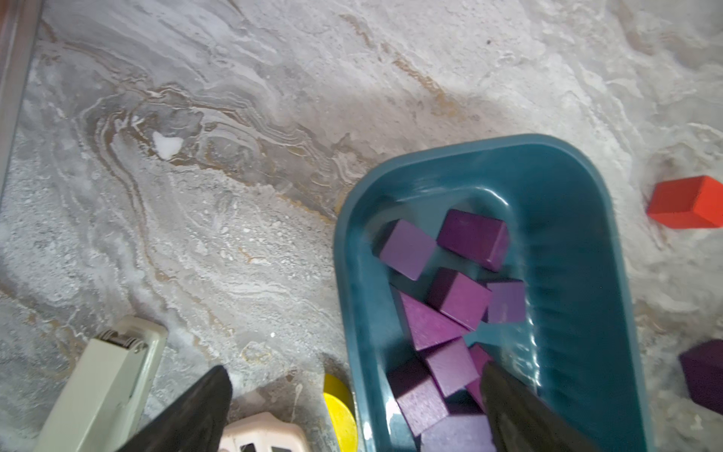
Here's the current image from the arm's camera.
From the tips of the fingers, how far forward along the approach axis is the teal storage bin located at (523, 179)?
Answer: About 11.5 centimeters along the axis.
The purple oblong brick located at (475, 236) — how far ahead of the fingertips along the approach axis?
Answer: Looks like 10.1 centimeters.
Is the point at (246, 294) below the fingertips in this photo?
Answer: No.
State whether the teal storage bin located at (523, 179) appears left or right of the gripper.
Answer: Should be right.
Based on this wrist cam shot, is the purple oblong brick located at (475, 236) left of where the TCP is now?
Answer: no
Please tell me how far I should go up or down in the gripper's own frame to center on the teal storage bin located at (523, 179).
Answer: The gripper should go 3.6 centimeters up.
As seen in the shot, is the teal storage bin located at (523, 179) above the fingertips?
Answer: Yes.
